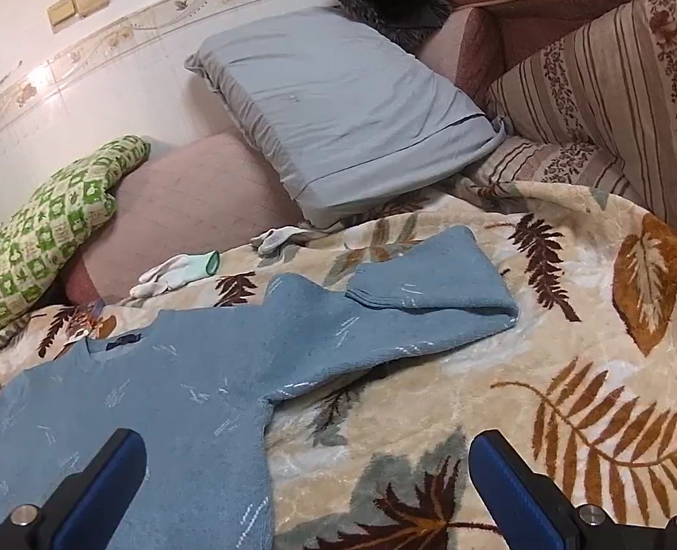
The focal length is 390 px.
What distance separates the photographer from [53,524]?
51mm

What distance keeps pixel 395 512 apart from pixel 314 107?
576mm

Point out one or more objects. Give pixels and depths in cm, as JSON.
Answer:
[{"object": "sweater", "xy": [170, 395], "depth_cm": 36.7}]

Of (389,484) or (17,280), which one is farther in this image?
(17,280)

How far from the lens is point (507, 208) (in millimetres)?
523

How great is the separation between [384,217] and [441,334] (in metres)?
0.28

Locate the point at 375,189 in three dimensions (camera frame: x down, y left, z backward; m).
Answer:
(-0.124, -0.054, -0.555)

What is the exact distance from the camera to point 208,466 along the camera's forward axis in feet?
0.87

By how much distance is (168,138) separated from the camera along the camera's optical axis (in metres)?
0.89

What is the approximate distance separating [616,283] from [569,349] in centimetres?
12.3

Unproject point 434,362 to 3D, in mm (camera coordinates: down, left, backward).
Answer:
(75, -85, -328)

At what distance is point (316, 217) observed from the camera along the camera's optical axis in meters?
0.58

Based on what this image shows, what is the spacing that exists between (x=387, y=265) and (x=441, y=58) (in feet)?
1.77

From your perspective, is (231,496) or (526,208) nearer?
(231,496)

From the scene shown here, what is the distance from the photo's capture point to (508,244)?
0.46 metres

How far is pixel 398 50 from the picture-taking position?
2.322 feet

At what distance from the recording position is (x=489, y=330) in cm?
33.6

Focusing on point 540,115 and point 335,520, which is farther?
point 540,115
